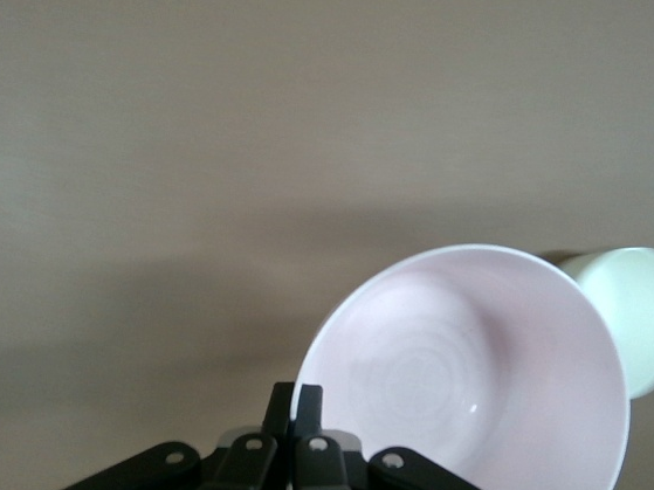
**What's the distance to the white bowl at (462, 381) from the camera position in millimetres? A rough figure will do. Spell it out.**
one hundred eighty-two millimetres

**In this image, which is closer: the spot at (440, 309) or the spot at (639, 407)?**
the spot at (440, 309)

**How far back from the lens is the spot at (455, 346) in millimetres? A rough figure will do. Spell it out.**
one hundred eighty millimetres

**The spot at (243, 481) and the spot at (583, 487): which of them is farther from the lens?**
the spot at (583, 487)

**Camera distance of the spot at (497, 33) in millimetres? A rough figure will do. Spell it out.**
three hundred thirty-two millimetres

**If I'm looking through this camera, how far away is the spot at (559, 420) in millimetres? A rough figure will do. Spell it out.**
one hundred sixty millimetres

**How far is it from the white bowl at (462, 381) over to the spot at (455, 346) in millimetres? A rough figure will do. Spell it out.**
fifteen millimetres

